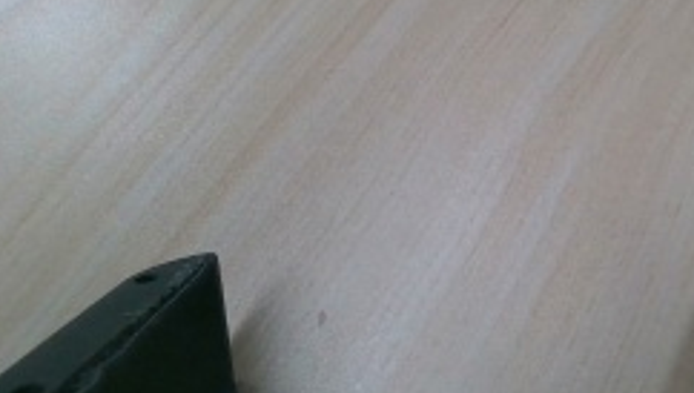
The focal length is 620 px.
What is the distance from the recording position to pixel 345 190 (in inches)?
4.62

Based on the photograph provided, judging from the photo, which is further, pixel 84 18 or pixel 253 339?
pixel 84 18

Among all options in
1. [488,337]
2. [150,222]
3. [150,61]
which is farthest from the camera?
[150,61]

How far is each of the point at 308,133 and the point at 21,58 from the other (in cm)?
6.5

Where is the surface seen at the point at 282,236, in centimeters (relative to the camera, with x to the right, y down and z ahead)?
(-1.1, 0.7, 11.4)

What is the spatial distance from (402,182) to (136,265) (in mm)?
49

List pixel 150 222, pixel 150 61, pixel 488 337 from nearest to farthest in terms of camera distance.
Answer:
pixel 488 337 < pixel 150 222 < pixel 150 61

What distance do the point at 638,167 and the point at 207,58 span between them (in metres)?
0.09

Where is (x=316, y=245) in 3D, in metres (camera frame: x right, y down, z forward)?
(-0.005, 0.009, 0.112)

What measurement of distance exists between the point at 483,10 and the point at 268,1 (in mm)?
48

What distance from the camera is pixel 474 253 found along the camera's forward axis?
10.7 cm

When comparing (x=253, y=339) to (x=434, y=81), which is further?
(x=434, y=81)

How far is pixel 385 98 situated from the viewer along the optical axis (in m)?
0.13

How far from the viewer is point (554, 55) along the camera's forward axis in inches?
5.02

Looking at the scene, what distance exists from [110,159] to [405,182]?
57 millimetres

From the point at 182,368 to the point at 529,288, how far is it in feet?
0.19

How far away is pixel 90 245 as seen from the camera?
0.390 ft

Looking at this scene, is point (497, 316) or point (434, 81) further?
point (434, 81)

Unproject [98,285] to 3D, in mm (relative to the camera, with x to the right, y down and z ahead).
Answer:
(-42, 16, 114)

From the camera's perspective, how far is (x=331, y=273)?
109mm

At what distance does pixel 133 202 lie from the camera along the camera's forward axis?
0.402ft

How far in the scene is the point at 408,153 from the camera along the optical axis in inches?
4.71

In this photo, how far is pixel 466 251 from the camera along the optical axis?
0.352ft
